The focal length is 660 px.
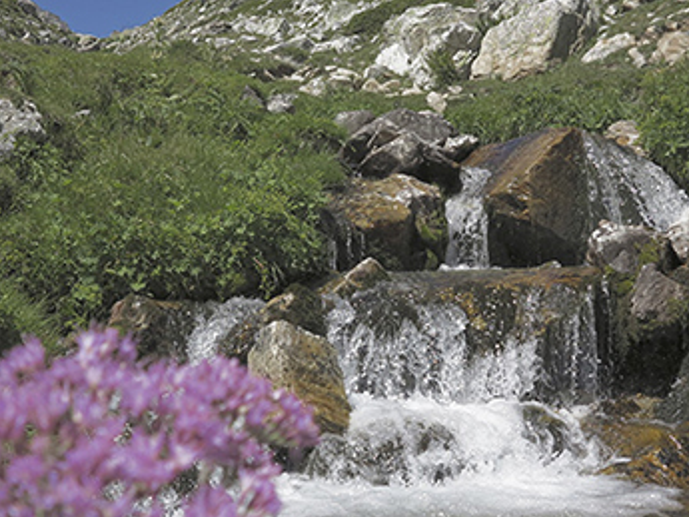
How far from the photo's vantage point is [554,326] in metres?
10.3

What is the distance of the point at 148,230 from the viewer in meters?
9.54

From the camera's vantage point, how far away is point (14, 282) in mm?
8615

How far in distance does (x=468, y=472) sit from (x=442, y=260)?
6.02 m

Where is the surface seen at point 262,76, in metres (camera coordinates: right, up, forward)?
(-3.65, 8.03, 28.94)

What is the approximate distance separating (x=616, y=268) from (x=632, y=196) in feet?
11.2

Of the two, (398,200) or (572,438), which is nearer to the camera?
(572,438)

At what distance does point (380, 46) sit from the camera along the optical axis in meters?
38.6

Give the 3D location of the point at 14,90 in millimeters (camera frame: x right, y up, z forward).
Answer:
(-7838, 4007, 14880)

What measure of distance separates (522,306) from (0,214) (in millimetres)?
8430

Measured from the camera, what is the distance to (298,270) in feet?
34.8

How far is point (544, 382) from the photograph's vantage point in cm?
1005

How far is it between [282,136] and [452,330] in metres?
6.78

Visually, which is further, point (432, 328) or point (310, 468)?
point (432, 328)

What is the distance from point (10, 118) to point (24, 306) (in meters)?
6.64

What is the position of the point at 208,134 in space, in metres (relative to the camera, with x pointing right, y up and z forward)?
(-3.08, 2.80, 14.66)

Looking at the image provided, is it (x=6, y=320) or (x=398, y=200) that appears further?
(x=398, y=200)

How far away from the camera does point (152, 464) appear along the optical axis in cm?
159

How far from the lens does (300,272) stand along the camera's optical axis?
1071 centimetres

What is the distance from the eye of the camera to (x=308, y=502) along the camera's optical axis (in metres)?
7.10

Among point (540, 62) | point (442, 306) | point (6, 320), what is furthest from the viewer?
point (540, 62)

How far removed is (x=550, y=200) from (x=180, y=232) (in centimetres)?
758

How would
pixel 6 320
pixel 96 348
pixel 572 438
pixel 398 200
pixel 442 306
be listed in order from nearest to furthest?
1. pixel 96 348
2. pixel 6 320
3. pixel 572 438
4. pixel 442 306
5. pixel 398 200
